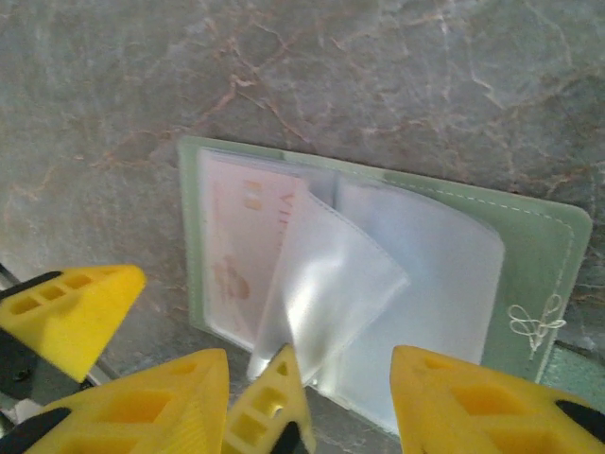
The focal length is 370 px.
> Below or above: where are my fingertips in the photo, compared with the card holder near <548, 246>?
The fingertips appear below the card holder near <548, 246> in the photo.
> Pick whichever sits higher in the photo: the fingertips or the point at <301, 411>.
The fingertips are higher in the photo.
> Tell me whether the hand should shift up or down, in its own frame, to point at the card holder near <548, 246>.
Move the gripper up.
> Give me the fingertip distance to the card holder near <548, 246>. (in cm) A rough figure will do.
About 7 cm from the card holder near <548, 246>.
